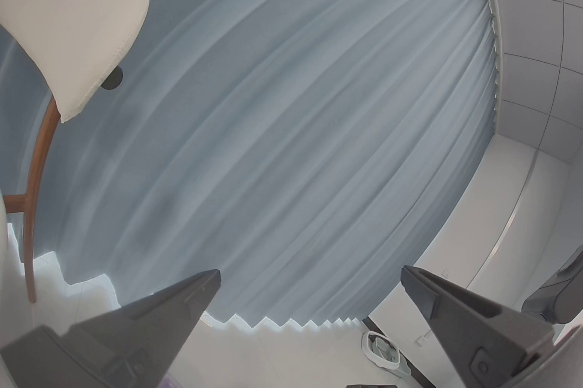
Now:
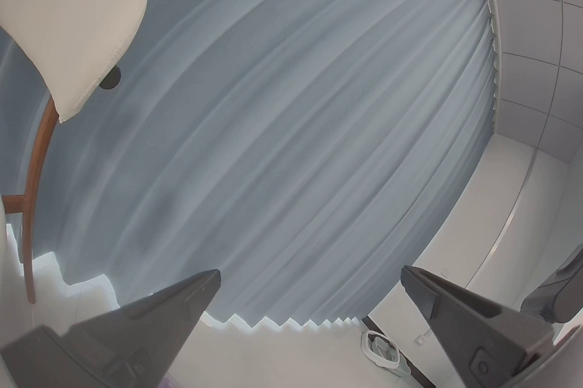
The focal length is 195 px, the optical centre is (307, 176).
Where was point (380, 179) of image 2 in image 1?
[381, 180]
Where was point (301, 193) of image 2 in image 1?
[302, 194]
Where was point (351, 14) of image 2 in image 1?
[352, 15]
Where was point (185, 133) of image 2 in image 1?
[186, 133]
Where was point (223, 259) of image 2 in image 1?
[223, 260]
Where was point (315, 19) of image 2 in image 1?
[317, 20]
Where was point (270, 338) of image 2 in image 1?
[270, 338]
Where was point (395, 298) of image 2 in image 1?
[395, 299]
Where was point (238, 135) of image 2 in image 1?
[239, 136]
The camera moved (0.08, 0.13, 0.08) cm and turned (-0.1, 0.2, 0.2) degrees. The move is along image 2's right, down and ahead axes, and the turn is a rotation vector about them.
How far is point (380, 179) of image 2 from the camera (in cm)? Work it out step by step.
Same point in image 1: (381, 180)
Lens distortion: small
With the camera's turn undone = (381, 180) rotated by (0.1, -0.2, -0.2) degrees = (380, 179)
Disparity in x = 380 - 380 = 0 px, too small to triangulate
Estimated depth ≈ 79.5 cm
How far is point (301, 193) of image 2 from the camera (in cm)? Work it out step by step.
Same point in image 1: (302, 194)
Lens distortion: small
With the camera's turn undone = (302, 194) rotated by (0.1, -0.2, -0.2) degrees = (301, 194)
Disparity in y = 194 - 193 = 1 px, too small to triangulate
Estimated depth ≈ 64.5 cm
